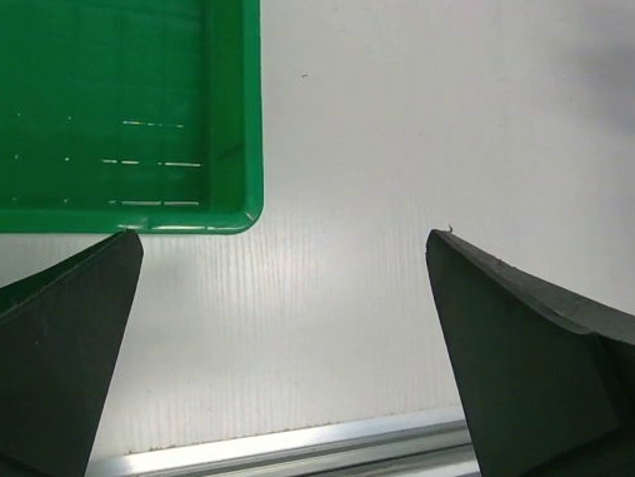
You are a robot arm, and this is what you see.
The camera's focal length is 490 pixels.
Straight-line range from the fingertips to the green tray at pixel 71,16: 23.8 centimetres.
